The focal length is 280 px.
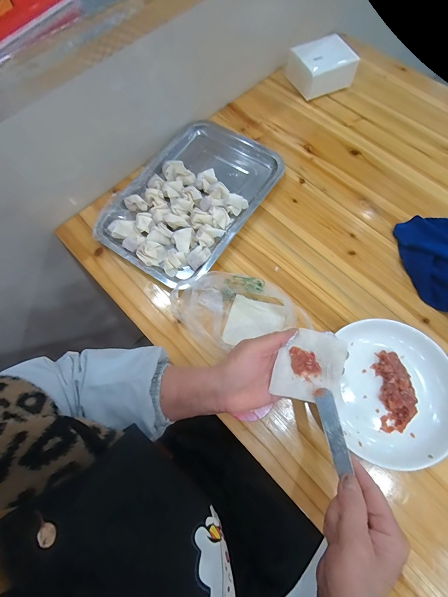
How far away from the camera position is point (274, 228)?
46.6 cm

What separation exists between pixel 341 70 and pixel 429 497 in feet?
2.295

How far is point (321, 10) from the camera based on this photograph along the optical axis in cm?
53.8

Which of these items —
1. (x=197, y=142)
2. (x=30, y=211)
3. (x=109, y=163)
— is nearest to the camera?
(x=30, y=211)

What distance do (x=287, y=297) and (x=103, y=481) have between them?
0.285 m

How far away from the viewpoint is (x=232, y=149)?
502mm

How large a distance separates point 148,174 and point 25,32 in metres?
0.212

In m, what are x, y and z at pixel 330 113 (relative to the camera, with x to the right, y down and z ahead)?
(0.207, -0.361, 0.543)

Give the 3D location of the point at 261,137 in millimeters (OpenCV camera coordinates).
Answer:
(71, -305, 529)

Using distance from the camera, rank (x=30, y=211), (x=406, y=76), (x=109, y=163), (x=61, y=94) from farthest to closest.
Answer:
(x=406, y=76) > (x=109, y=163) > (x=30, y=211) > (x=61, y=94)

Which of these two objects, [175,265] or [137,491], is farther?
[175,265]

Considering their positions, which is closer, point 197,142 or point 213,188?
point 213,188

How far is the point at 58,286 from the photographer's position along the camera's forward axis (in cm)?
56.5

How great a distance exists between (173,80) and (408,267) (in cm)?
46.6

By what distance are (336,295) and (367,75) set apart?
0.495m

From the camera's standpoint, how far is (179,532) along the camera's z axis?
0.217 m

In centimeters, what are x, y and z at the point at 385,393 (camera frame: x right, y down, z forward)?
(20.7, 12.2, 35.8)

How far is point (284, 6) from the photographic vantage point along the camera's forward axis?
51.0 cm

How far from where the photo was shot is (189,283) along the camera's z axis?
1.318ft

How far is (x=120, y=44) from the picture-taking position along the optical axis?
35.3cm

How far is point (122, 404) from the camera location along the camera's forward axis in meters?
0.297

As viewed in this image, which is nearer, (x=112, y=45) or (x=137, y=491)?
(x=137, y=491)

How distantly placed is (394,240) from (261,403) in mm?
339
